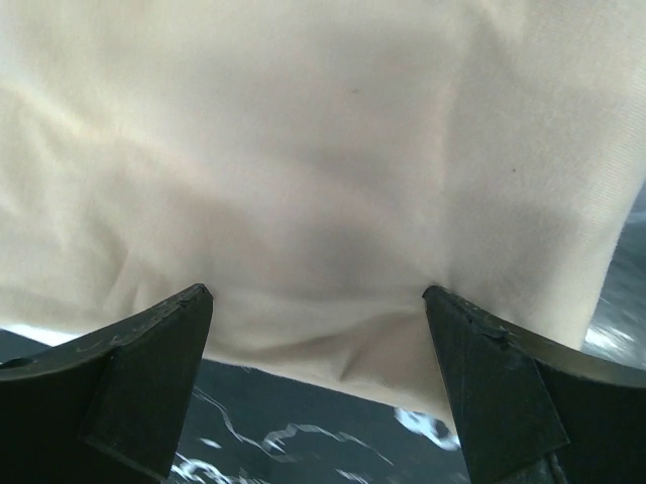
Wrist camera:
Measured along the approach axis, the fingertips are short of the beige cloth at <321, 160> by 3.0 cm.
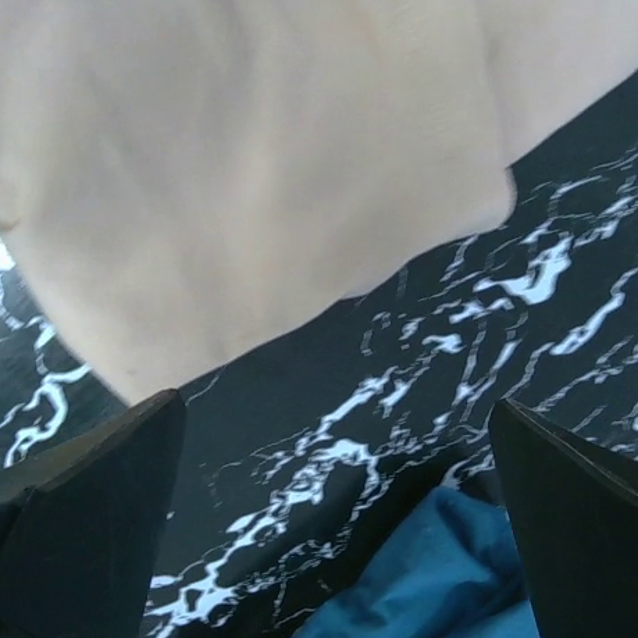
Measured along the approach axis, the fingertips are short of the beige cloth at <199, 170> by 8.8 cm.
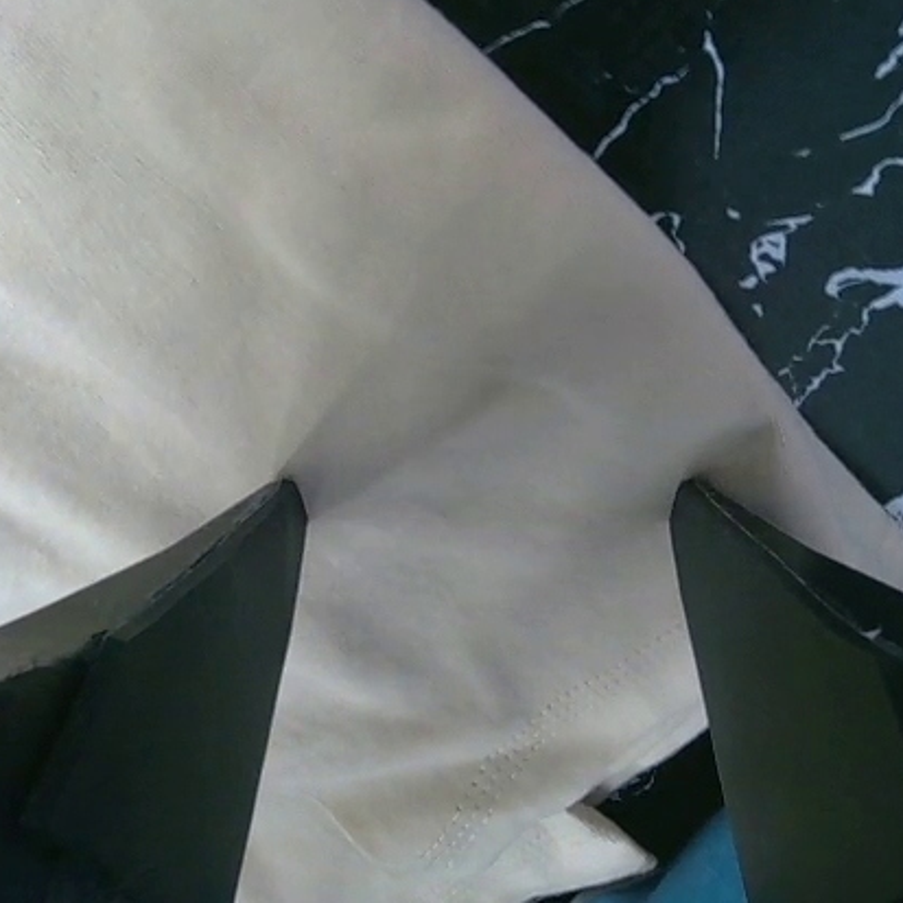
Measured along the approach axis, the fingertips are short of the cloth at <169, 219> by 1.4 cm.
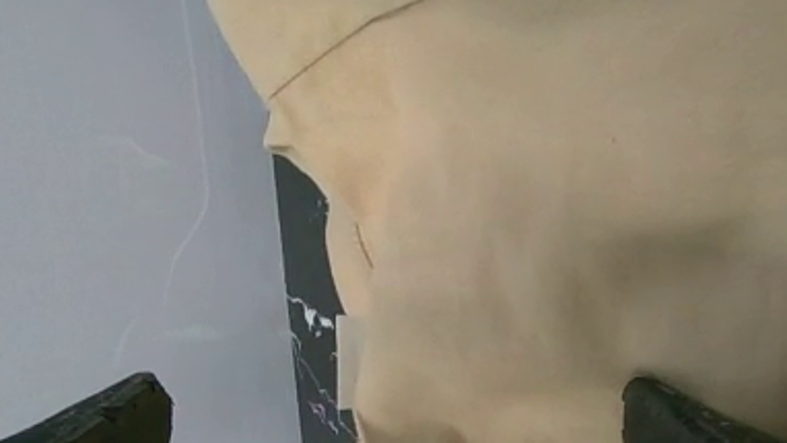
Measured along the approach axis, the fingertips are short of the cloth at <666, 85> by 1.6 cm.
